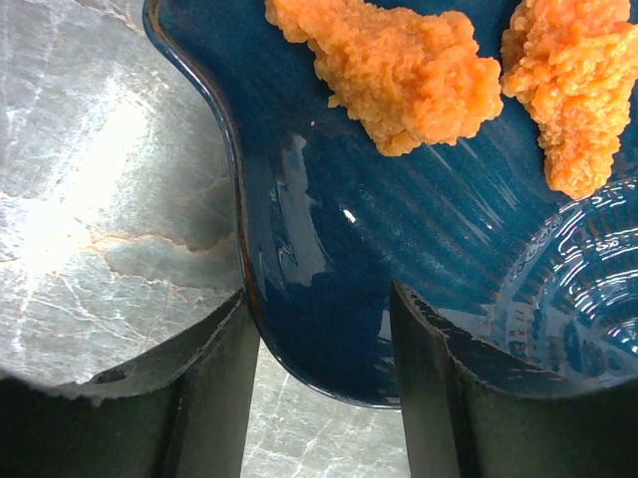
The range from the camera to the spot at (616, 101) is 4.8in.
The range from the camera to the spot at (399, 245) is 5.8in.
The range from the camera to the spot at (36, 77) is 4.8in.
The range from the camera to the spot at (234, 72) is 4.9in.
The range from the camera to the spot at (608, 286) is 7.0in.
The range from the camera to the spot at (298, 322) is 5.6in.
